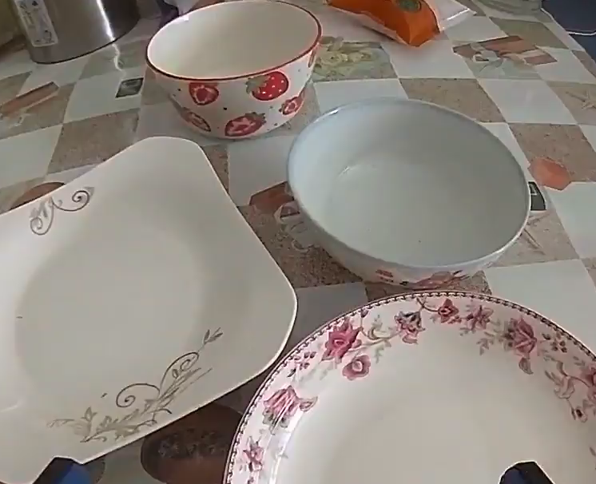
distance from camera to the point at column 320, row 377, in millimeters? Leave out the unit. 201
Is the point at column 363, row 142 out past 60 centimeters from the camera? no
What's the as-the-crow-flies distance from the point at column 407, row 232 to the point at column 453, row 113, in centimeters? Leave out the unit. 7.2
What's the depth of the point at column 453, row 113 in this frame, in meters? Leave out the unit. 0.253
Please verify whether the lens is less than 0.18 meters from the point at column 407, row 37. no
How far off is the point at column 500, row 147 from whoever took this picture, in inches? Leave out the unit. 9.4
